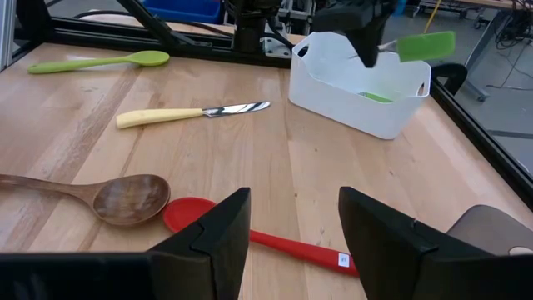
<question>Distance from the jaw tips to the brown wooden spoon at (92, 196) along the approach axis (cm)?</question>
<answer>Estimated 12.7 cm.</answer>
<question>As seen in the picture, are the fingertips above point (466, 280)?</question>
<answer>Yes.</answer>
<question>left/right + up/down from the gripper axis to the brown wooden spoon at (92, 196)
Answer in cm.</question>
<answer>You'd move 17.8 cm left and 7.3 cm down.</answer>
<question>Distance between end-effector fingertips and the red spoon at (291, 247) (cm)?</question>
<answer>Distance is 15.3 cm.</answer>
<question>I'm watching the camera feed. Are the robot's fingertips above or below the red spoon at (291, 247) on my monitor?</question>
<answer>The robot's fingertips appear above the red spoon at (291, 247) in the image.</answer>
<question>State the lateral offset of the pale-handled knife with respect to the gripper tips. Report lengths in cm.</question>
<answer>Just about 12.2 cm left.</answer>
